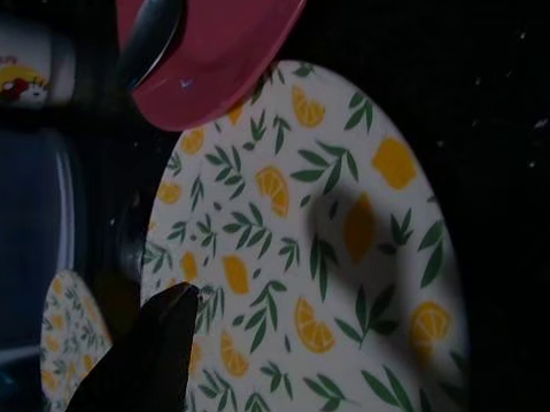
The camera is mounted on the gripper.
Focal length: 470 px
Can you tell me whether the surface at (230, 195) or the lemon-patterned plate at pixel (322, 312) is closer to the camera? the lemon-patterned plate at pixel (322, 312)
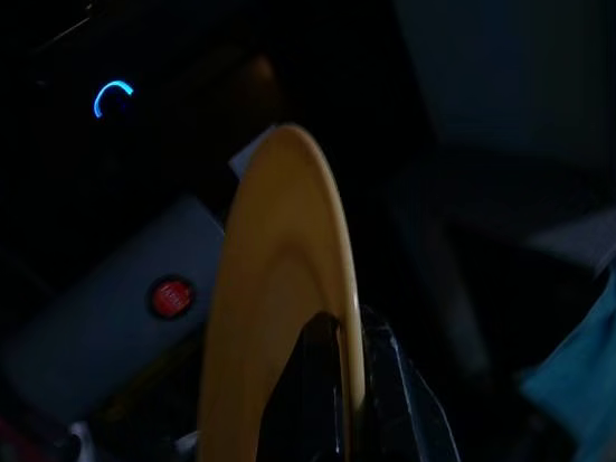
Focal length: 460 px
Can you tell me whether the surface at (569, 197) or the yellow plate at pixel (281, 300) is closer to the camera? the yellow plate at pixel (281, 300)
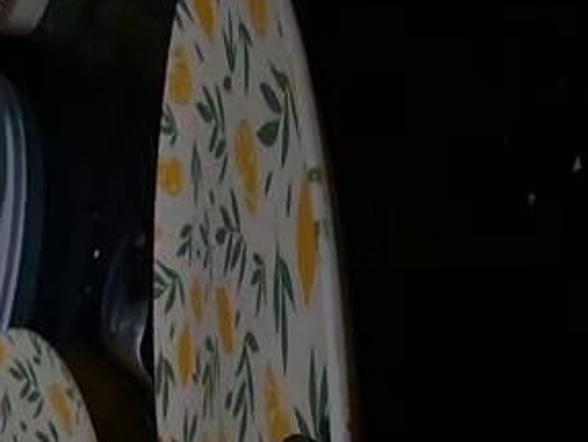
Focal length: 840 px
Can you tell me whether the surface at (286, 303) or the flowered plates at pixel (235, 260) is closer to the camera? the surface at (286, 303)
